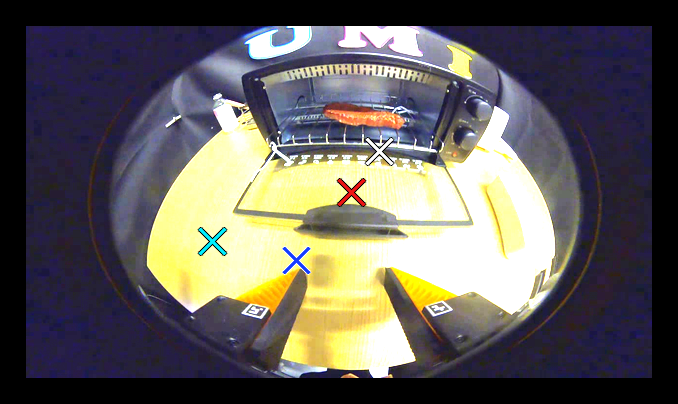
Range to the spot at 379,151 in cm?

22.8 centimetres

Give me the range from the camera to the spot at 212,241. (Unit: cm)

18.7 centimetres

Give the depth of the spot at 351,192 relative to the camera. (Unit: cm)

21.7 centimetres

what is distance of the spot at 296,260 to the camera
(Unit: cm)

17.1 centimetres

